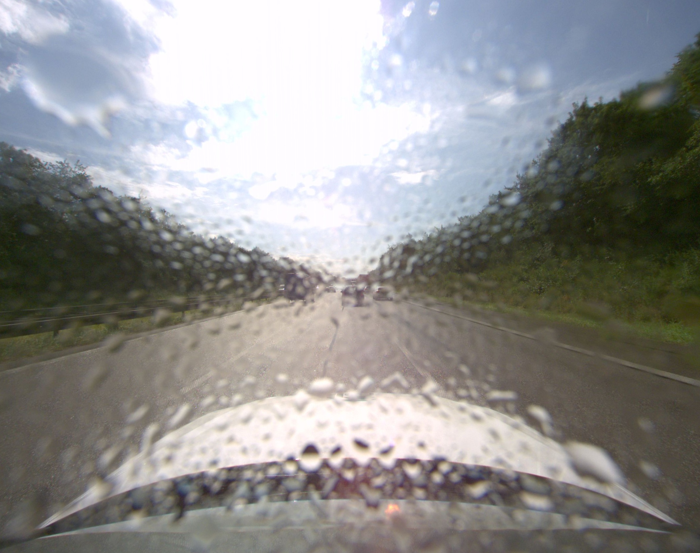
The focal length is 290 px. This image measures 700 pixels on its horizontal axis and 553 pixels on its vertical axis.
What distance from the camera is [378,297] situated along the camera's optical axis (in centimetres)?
2862

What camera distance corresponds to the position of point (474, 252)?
124 feet

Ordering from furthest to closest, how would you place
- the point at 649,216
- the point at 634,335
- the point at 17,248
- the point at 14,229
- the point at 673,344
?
the point at 14,229
the point at 17,248
the point at 649,216
the point at 634,335
the point at 673,344

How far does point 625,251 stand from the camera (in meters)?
16.6

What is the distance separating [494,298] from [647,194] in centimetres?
1050

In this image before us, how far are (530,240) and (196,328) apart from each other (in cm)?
2565

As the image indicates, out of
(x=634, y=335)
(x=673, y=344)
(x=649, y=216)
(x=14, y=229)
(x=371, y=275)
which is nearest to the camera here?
(x=673, y=344)

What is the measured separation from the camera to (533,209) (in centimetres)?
2261

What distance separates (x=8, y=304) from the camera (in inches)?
1040

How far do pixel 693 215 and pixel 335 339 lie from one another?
18894 mm

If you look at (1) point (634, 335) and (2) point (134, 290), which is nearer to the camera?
(1) point (634, 335)

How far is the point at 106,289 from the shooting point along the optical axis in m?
40.1

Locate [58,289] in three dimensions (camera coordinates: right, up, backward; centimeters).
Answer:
(-3397, -157, -3302)

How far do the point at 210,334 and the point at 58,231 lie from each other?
47698mm

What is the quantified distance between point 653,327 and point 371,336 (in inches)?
370

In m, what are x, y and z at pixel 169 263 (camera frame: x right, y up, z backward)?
(-35.39, 2.51, -55.87)

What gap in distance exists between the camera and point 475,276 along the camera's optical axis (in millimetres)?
29484

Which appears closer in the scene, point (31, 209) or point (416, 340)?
point (416, 340)

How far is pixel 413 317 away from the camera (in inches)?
511

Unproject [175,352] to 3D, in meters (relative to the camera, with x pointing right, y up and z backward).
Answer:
(-4.12, -1.77, -6.67)

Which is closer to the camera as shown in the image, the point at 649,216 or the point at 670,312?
the point at 670,312

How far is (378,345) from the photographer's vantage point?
704 cm

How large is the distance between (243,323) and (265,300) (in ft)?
46.6
